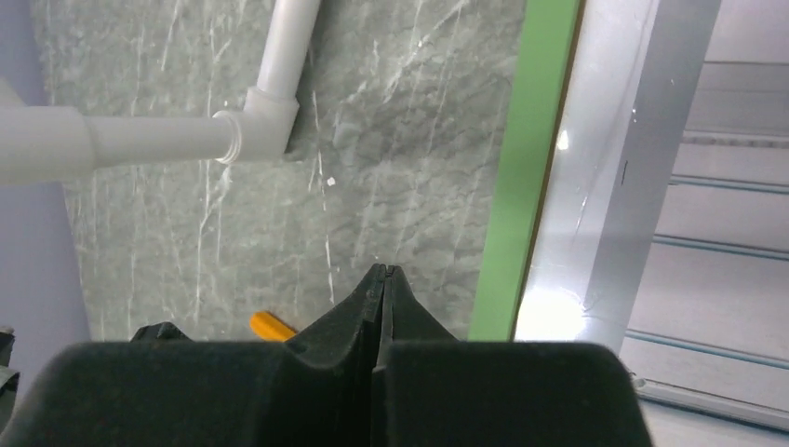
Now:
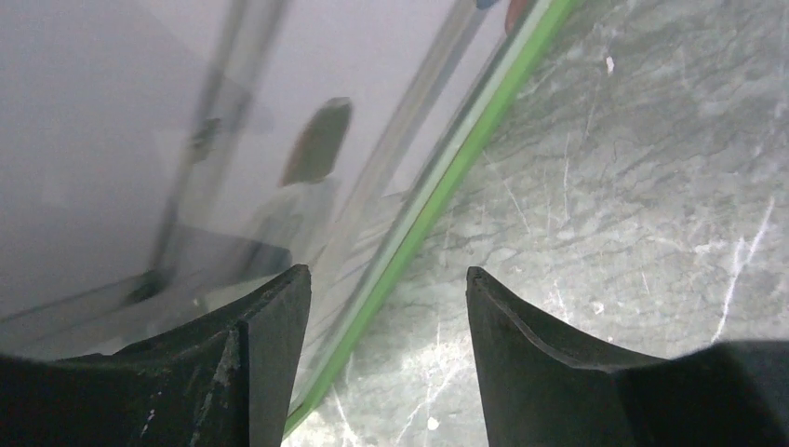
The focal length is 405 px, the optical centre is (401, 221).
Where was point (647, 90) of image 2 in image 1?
out of view
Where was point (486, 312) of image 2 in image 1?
on the gripper
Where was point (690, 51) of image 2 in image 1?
out of view
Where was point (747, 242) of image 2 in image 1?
out of view
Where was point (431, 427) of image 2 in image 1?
out of view
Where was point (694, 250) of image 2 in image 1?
out of view
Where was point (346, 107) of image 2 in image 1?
out of view
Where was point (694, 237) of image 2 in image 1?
out of view
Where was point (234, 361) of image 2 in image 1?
on the gripper
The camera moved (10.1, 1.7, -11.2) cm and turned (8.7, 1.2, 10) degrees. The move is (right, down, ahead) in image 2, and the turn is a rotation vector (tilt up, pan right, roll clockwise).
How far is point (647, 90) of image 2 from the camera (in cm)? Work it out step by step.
Match in image 1: out of view, so can't triangulate
Depth by eye ≈ 20.6 cm
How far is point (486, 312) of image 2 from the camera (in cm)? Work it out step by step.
Match in image 1: it moves with the camera, so can't triangulate
Depth by eye ≈ 10.9 cm
